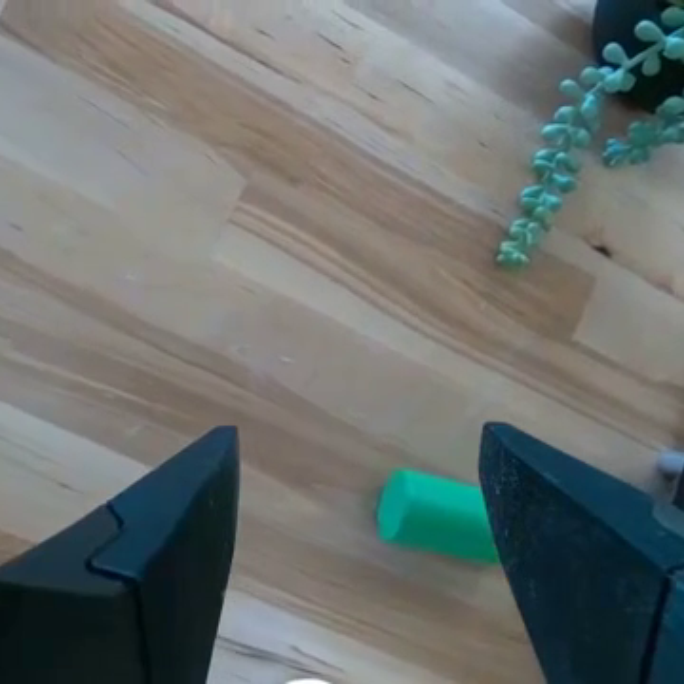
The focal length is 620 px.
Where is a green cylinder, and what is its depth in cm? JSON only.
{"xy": [434, 521], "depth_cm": 25.0}
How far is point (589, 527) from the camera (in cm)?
7.2
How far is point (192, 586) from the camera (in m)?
0.077
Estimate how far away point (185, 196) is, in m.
0.261
